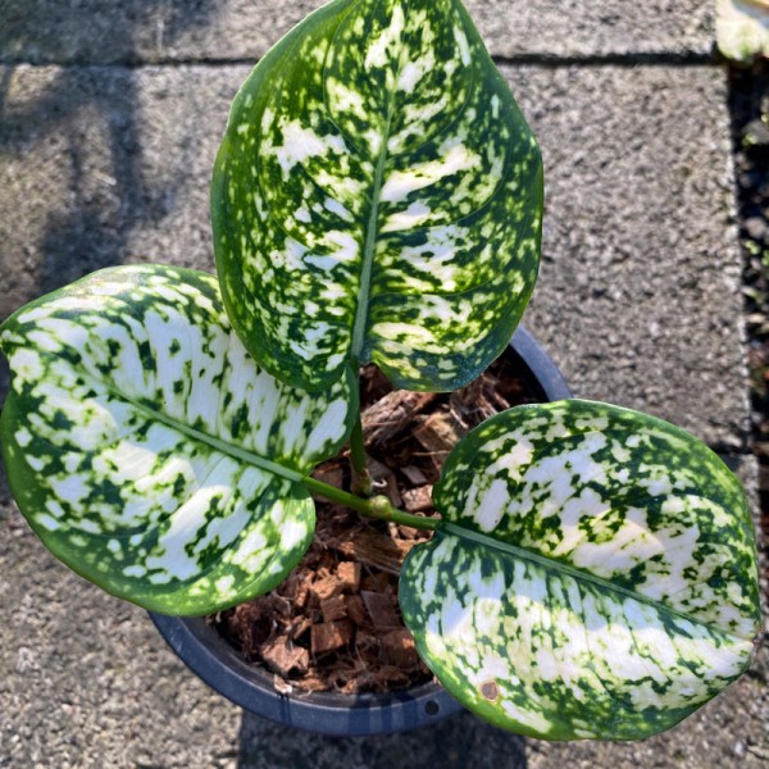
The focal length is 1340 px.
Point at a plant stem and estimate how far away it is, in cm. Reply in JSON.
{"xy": [372, 506], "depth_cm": 42.3}
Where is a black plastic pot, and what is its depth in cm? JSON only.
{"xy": [323, 704], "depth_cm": 45.7}
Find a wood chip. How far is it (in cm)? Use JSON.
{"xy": [392, 414], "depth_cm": 49.2}
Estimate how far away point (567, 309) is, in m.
0.618
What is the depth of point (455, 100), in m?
0.373
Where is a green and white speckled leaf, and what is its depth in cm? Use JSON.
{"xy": [585, 573], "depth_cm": 38.9}
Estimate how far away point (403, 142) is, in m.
0.377
